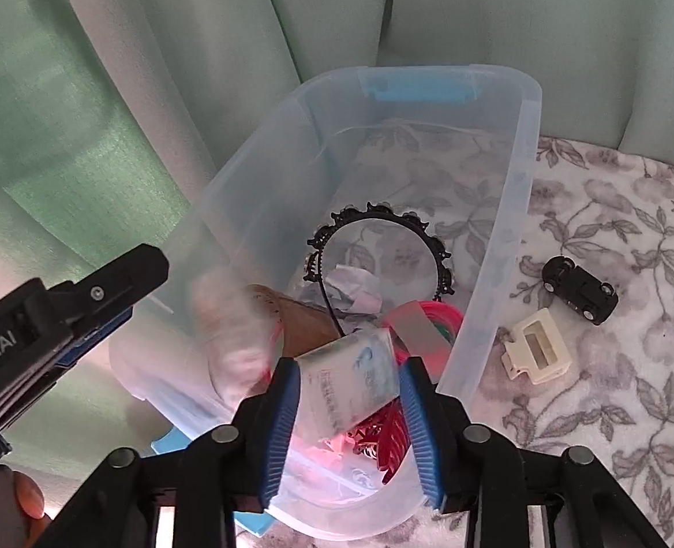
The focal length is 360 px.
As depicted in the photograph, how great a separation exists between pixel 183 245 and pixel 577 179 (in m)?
0.401

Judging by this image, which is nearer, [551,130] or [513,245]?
[513,245]

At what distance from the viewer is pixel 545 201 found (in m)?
0.327

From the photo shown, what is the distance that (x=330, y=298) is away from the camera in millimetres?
278

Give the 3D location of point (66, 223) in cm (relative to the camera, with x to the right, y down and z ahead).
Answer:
(-27.6, -5.1, 28.1)

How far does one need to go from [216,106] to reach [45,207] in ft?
0.659

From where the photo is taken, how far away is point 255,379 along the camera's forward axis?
0.654ft

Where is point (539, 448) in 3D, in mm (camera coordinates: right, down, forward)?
(151, 131, 211)

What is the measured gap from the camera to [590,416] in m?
0.207

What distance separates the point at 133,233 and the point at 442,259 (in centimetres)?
32.4

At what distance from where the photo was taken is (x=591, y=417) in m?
0.206

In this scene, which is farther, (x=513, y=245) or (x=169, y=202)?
(x=169, y=202)

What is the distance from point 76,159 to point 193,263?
176mm

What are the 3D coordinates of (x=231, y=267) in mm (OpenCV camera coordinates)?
(-82, -5, 269)

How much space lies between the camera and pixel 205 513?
0.047 metres

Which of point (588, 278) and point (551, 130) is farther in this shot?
point (551, 130)

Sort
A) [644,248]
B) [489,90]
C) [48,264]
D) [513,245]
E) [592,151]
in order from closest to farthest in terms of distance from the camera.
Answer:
[513,245]
[48,264]
[489,90]
[644,248]
[592,151]

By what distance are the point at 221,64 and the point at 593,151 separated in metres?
0.418

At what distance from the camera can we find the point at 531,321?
9.70 inches

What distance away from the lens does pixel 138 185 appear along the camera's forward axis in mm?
319

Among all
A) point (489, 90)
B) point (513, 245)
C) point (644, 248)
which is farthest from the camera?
point (644, 248)

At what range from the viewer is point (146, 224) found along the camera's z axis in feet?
1.136

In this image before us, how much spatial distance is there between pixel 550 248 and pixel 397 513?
0.291 meters
